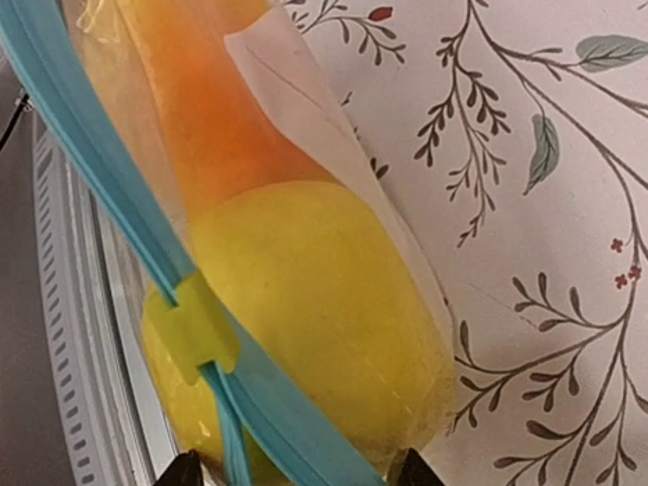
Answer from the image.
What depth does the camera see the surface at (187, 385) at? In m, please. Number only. 0.081
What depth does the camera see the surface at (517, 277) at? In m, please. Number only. 0.139
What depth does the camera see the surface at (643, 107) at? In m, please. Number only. 0.122
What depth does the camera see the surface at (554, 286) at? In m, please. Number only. 0.132
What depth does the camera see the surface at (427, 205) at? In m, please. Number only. 0.159
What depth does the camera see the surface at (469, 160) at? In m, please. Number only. 0.154
